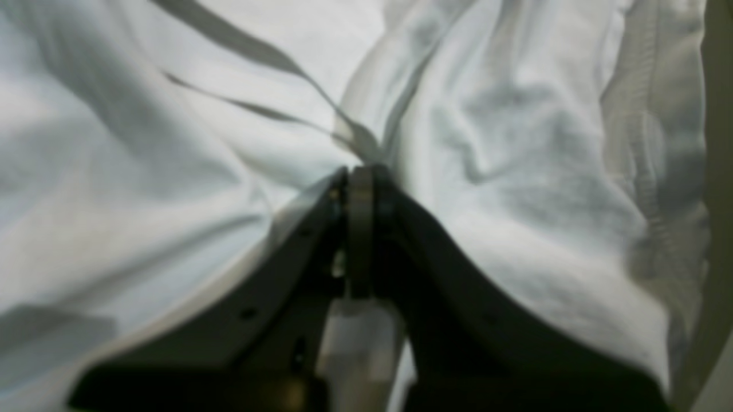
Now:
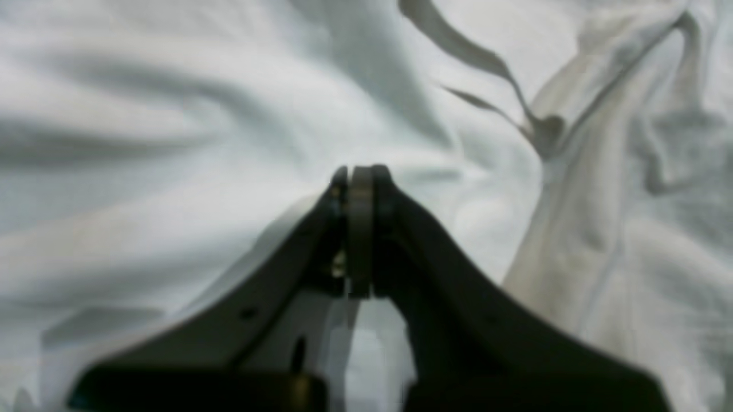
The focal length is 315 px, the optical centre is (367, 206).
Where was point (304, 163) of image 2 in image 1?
[22, 215]
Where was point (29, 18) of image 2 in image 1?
out of view
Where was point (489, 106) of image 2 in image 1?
[281, 106]
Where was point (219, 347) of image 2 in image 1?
on the gripper
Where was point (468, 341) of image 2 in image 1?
on the gripper
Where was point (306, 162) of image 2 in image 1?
[24, 213]
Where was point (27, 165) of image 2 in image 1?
out of view
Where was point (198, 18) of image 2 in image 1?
out of view
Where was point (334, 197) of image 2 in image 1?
on the gripper
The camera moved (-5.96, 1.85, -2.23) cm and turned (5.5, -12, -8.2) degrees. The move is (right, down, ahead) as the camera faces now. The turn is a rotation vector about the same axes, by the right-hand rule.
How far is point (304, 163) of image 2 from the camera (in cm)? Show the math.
In image 1: (22, 215)
Lens distortion: too large to triangulate
Depth by eye ≈ 14.1 cm
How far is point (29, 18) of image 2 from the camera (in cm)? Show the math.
In image 1: out of view, so can't triangulate
Depth by eye ≈ 13.5 cm
